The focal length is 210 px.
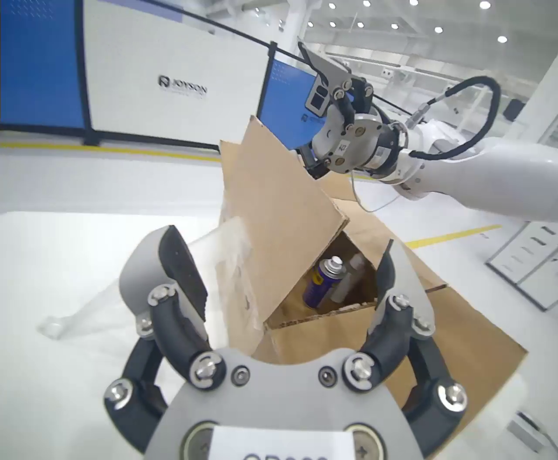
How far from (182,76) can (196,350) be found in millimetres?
2360

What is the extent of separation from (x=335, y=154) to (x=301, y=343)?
0.19 metres

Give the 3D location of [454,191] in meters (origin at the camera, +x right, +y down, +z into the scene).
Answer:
(0.231, -0.052, 0.272)

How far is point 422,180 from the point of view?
0.28 metres

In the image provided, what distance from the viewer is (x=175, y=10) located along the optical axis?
1488mm

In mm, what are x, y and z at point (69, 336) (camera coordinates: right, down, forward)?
(-280, 138, 249)

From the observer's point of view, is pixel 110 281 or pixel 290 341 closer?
pixel 290 341

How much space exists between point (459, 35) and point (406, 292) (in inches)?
275.76

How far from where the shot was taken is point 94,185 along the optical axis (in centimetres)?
135.0

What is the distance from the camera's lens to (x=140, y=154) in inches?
72.81

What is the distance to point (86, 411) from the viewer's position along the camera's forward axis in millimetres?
203

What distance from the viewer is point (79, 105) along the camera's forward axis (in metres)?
1.51

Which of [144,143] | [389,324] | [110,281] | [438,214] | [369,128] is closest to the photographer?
[389,324]

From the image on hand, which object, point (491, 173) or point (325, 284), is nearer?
point (491, 173)

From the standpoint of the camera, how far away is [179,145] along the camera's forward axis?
214.0cm

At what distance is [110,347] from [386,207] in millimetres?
3047

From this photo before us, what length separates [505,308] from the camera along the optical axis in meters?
1.69

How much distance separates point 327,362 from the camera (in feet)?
0.21

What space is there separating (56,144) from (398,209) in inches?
144.90

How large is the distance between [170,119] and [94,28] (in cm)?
77.8

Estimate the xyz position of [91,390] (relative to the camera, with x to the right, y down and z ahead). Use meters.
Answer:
(-0.223, 0.185, 0.219)

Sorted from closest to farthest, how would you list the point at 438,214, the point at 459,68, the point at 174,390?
the point at 174,390 < the point at 438,214 < the point at 459,68

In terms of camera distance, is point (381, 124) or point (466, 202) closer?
point (381, 124)
